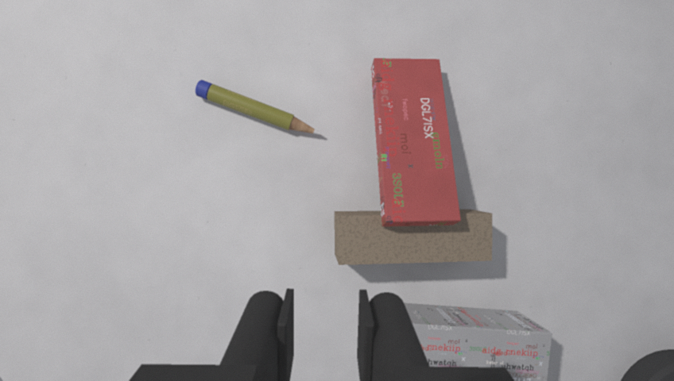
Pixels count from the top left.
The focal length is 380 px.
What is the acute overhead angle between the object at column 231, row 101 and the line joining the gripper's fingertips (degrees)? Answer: 19°
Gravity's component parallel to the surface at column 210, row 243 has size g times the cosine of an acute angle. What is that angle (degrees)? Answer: 90°
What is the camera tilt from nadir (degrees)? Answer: 5°
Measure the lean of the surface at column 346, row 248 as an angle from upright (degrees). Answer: 90°
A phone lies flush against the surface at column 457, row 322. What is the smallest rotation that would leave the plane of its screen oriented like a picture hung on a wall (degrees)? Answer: 0°
